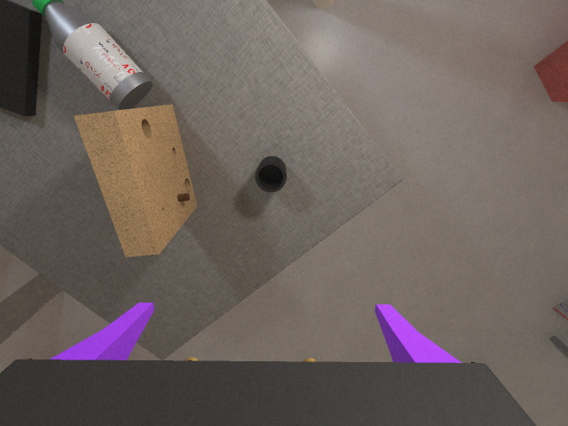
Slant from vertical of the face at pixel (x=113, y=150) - 90°
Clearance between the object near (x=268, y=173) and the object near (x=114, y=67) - 18.6 centimetres
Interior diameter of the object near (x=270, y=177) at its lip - 3.7 centimetres
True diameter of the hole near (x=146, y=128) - 2.2 centimetres
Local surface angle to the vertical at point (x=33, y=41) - 1°
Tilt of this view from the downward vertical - 22°
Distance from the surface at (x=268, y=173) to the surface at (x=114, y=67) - 24.7 centimetres
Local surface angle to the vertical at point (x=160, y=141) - 0°
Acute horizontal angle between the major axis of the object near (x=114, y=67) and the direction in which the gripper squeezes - 50°
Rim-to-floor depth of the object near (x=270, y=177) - 4.1 centimetres
